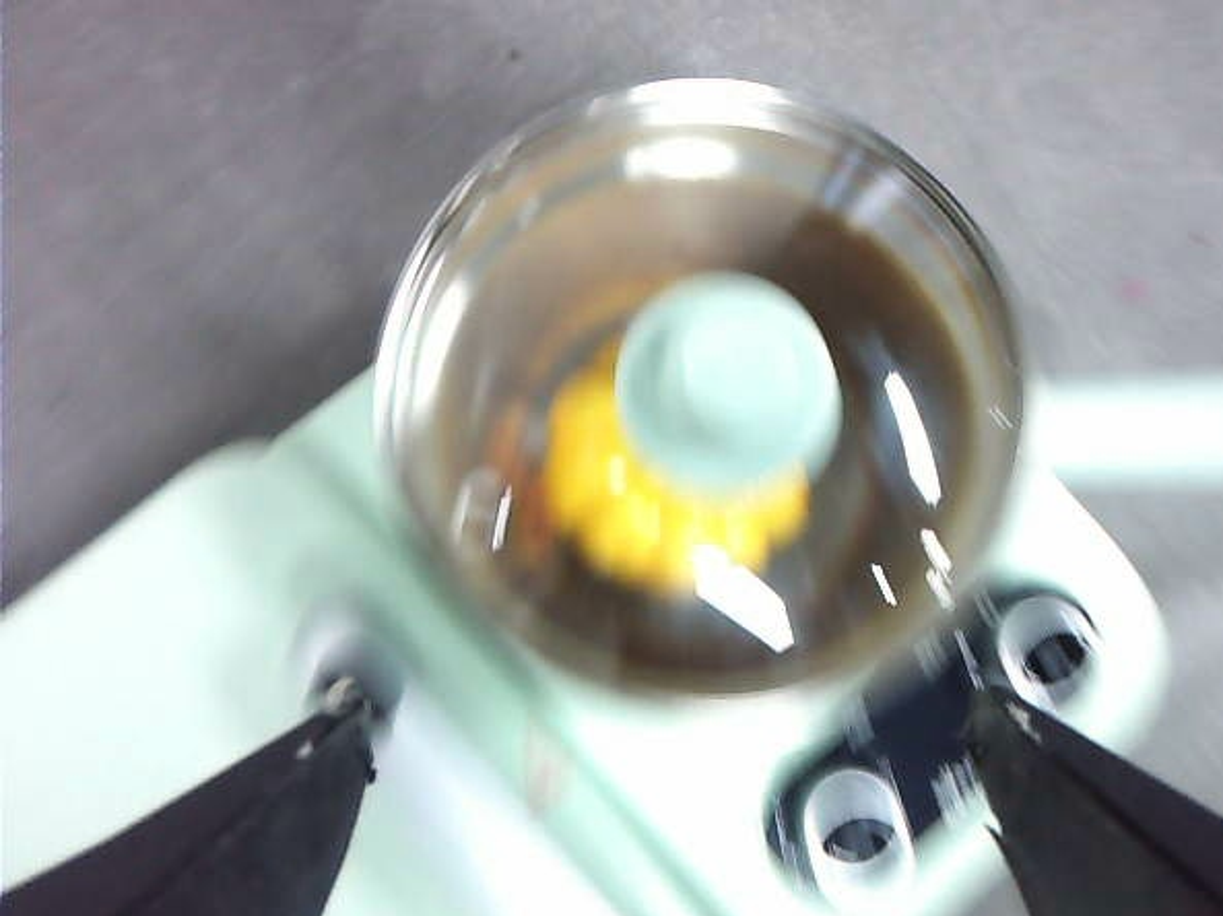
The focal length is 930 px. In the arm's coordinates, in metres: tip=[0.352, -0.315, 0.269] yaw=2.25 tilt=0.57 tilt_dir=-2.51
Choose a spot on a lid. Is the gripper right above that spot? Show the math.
Lid: at (698, 397)
Where the gripper would land: (668, 710)
Offset right in the picture ~ 0.005 m
Offset up in the picture ~ 0.062 m
Picture right, in the arm's axes = (cos(yaw), sin(yaw)) = (cos(2.25), sin(2.25)) = (-0.628, 0.778)
Picture up, in the arm's axes = (-sin(yaw), cos(yaw)) = (-0.778, -0.628)
Move = offset right * picture right + offset up * picture up = 0.005 * (-0.628, 0.778) + 0.062 * (-0.778, -0.628) = (-0.051, -0.035) m
Target = tip + move = (0.352, -0.315) + (-0.051, -0.035) = (0.301, -0.350) m
Distance to move = sqrt((-0.051)**2 + (-0.035)**2) = 0.062 m
Lined up (within 0.02 m)? 0.062 >= 0.02, so no
